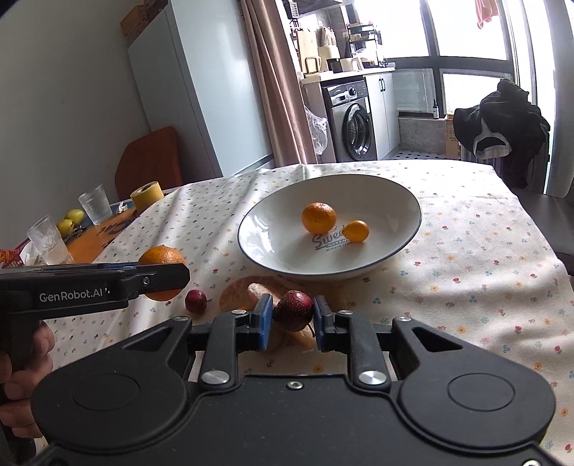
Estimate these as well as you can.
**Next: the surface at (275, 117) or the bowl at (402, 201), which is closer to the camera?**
bowl at (402, 201)

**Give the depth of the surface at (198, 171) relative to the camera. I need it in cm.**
113.1

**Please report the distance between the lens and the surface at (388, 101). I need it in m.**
2.184

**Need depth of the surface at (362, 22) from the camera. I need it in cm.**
205.3

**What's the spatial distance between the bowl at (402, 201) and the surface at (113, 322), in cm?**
38.0

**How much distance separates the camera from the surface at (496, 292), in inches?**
7.2

